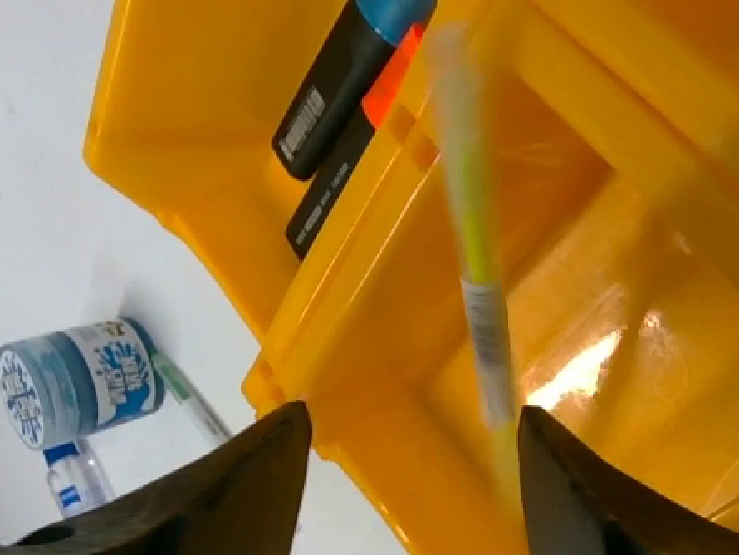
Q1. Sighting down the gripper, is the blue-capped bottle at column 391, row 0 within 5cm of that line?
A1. yes

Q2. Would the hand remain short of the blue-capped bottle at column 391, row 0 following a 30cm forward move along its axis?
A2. no

